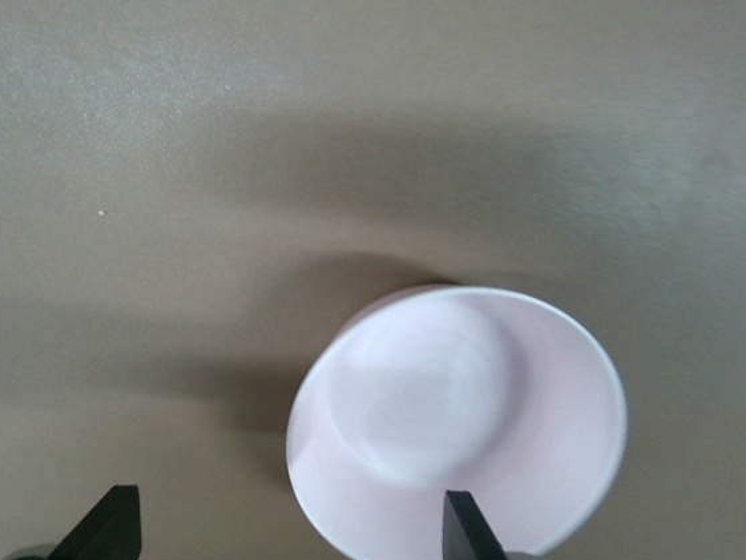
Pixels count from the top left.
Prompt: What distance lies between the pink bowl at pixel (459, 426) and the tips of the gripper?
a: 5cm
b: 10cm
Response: b

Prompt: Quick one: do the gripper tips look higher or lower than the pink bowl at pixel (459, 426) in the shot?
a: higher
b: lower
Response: b

